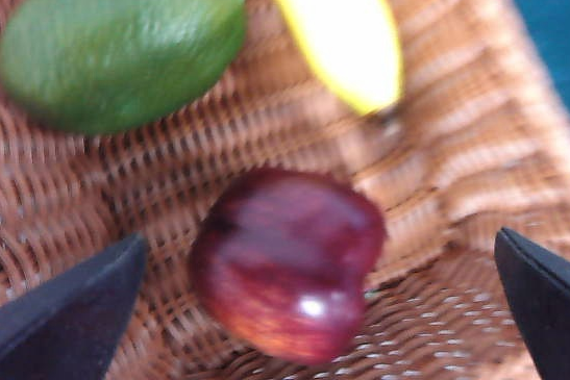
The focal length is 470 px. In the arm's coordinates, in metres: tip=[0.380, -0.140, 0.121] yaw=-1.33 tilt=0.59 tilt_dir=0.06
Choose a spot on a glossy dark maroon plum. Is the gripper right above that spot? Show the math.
Glossy dark maroon plum: at (288, 245)
Going straight down, the gripper lands at: (316, 243)
Gap right in the image ≈ -0.008 m
Gap up in the image ≈ 0.000 m
Image right, in the arm's axes = (cos(yaw), sin(yaw)) = (cos(-1.33), sin(-1.33)) = (0.238, -0.971)
Image up, in the arm's axes = (-sin(yaw), cos(yaw)) = (0.971, 0.238)
Move = gap right * image right + gap up * image up = -0.008 * (0.238, -0.971) + 0.000 * (0.971, 0.238) = (-0.002, 0.008) m
Target = tip + move = (0.380, -0.140) + (-0.002, 0.008) = (0.378, -0.132) m
Distance to move = sqrt((-0.002)^2 + 0.008^2) = 0.008 m
Lined up (within 0.02 m)? 0.008 < 0.02, so yes
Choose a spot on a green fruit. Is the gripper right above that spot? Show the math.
Green fruit: at (125, 41)
Going straight down, the gripper lands at: (316, 243)
Gap right in the image ≈ -0.061 m
Gap up in the image ≈ 0.065 m
Image right, in the arm's axes = (cos(yaw), sin(yaw)) = (cos(-1.33), sin(-1.33)) = (0.238, -0.971)
Image up, in the arm's axes = (-sin(yaw), cos(yaw)) = (0.971, 0.238)
Move = gap right * image right + gap up * image up = -0.061 * (0.238, -0.971) + 0.065 * (0.971, 0.238) = (0.049, 0.075) m
Target = tip + move = (0.380, -0.140) + (0.049, 0.075) = (0.429, -0.065) m
Distance to move = sqrt(0.049^2 + 0.075^2) = 0.090 m
Lined up (within 0.02 m)? 0.090 >= 0.02, so no
